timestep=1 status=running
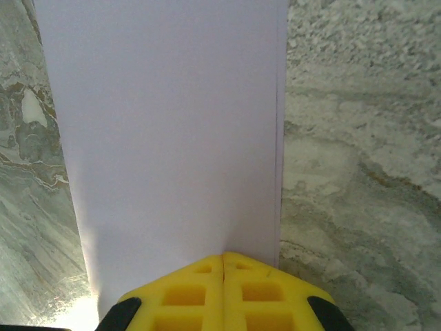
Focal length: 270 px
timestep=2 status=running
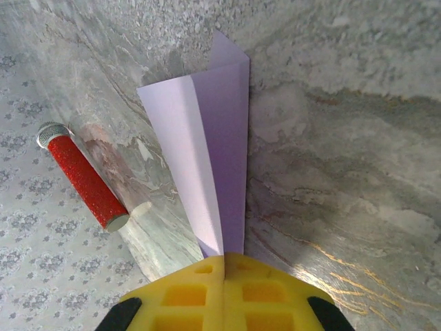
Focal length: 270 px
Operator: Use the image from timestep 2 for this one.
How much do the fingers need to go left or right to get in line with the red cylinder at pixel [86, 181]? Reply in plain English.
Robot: Maybe 0.202 m left.
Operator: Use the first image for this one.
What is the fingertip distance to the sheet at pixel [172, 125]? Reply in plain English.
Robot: 0.052 m in a straight line.
